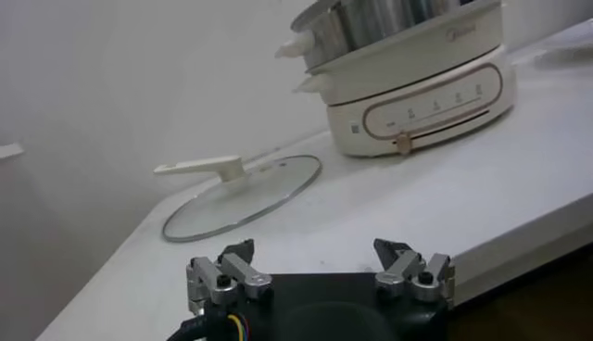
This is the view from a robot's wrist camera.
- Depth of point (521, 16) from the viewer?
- 80.1 centimeters
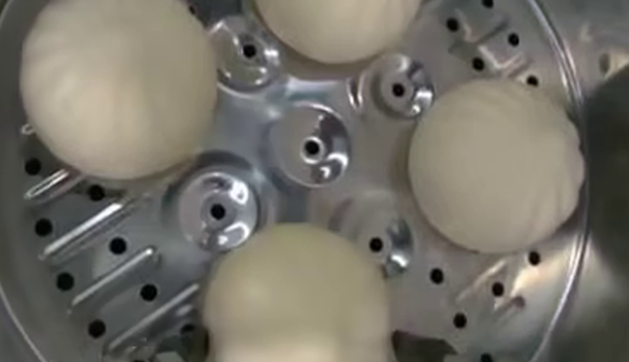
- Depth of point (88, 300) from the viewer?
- 22.6 centimeters
